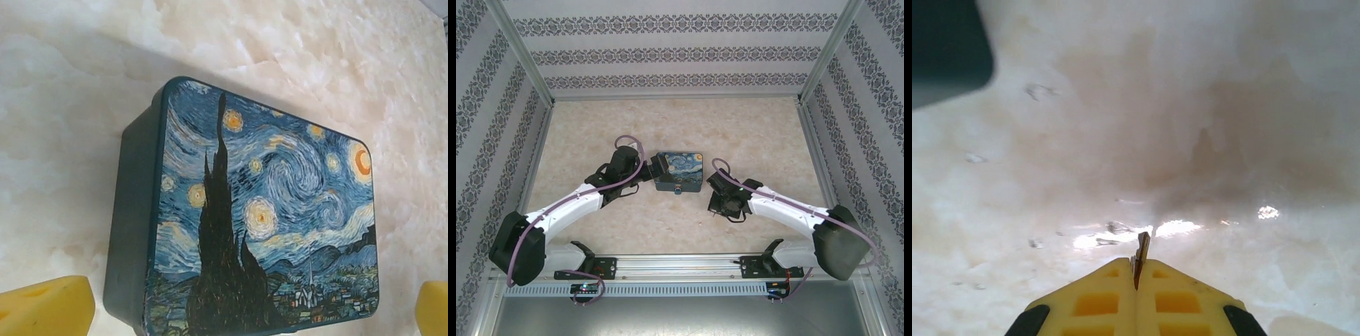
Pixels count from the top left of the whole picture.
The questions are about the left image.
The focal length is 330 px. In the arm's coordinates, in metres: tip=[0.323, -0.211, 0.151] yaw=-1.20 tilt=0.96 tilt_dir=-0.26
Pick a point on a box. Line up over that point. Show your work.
Box: at (258, 215)
Going straight down, the gripper lands at: (162, 284)
Offset right in the picture ~ 0.051 m
Offset up in the picture ~ 0.035 m
Picture right, in the arm's axes = (cos(yaw), sin(yaw)) = (cos(-1.20), sin(-1.20)) = (0.362, -0.932)
Picture up, in the arm's axes = (-sin(yaw), cos(yaw)) = (0.932, 0.362)
Move = offset right * picture right + offset up * picture up = 0.051 * (0.362, -0.932) + 0.035 * (0.932, 0.362) = (0.051, -0.035) m
New position = tip + move = (0.323, -0.211) + (0.051, -0.035) = (0.374, -0.246) m
Distance to move = sqrt(0.051**2 + (-0.035)**2) = 0.062 m
Lined up to begin with (within 0.02 m)? 0.062 >= 0.02, so no
